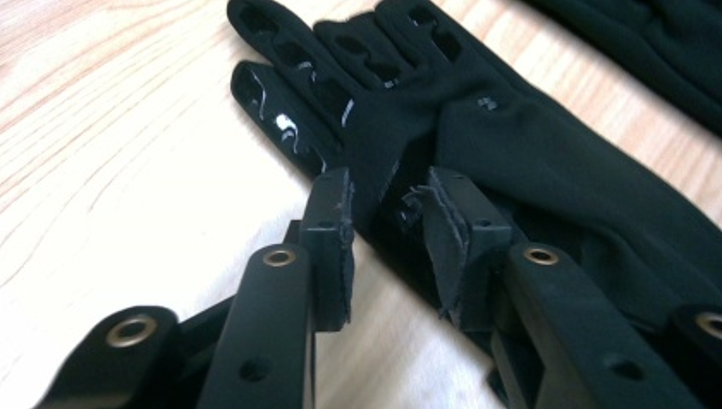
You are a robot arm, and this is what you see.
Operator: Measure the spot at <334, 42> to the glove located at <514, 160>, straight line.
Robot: 83 mm
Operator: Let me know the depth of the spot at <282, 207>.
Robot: 132 mm
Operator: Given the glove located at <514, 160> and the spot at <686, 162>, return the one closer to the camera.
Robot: the glove located at <514, 160>
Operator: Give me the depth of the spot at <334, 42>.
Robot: 148 mm
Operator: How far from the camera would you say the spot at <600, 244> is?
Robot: 114 mm
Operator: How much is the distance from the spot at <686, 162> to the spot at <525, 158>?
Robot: 93 mm
